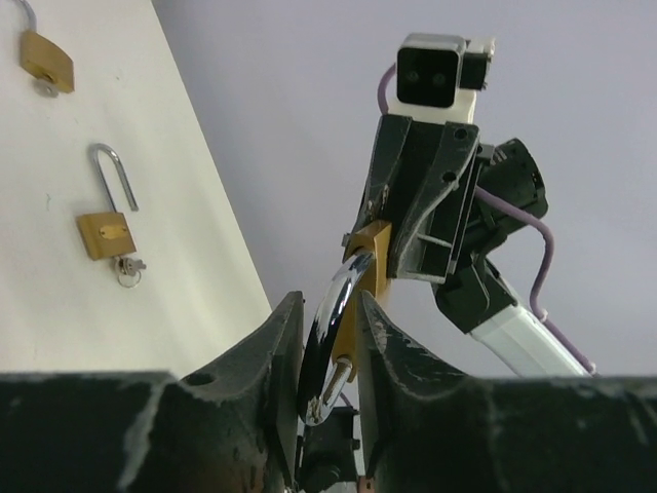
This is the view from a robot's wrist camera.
Say whether the brass padlock at pixel [44, 59] is less than 70 cm from the pincer tips. (yes/no) -> Yes.
